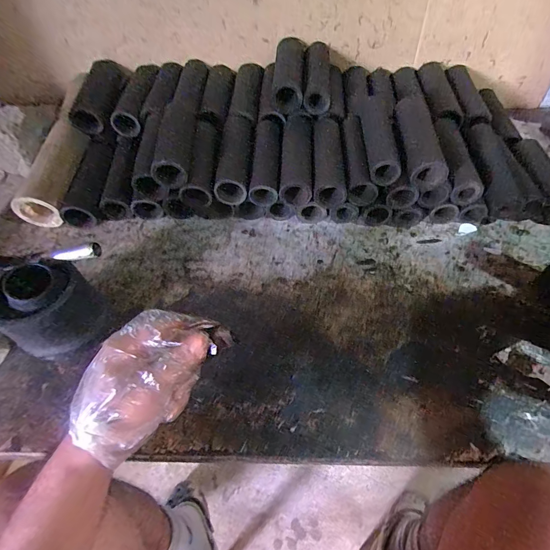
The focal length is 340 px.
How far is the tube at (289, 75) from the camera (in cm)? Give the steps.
Edges: (292, 37), (286, 114)
True size ~ 15.1 cm
Size in pixels = sqrt((292 - 286)**2 + (114 - 37)**2) = 77 px
Depth = focal length * true size / size in pixels = 340 * 15.1 / 77 = 66.7 cm
